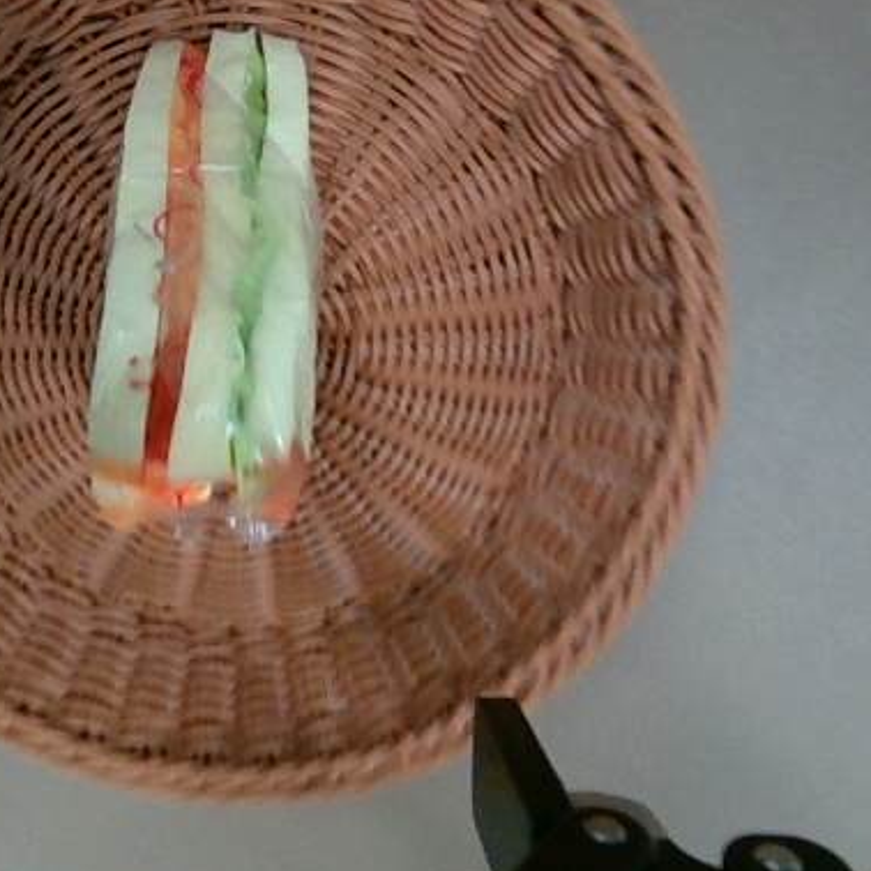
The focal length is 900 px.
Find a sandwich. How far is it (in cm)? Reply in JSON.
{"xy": [203, 314], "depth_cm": 24.2}
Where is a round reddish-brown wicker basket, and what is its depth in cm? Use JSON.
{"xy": [521, 374], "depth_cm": 30.1}
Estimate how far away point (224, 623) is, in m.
0.311
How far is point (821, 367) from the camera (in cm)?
31.6
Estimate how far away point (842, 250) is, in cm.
30.7
